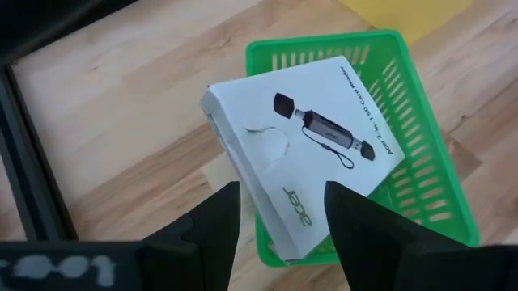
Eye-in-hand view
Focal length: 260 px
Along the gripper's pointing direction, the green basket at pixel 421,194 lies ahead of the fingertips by 5 cm.
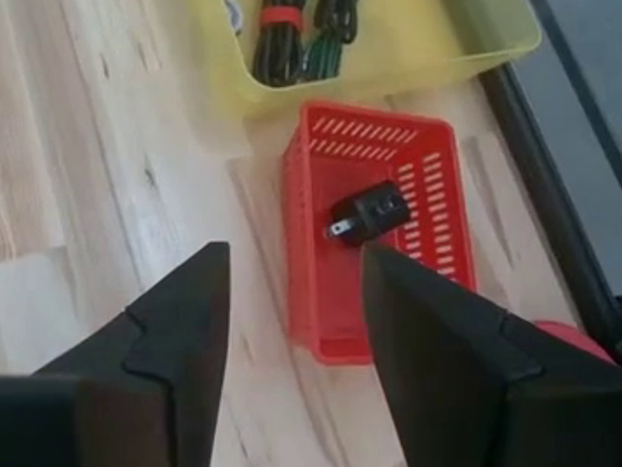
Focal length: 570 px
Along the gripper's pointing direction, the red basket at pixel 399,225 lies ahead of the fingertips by 26 cm.
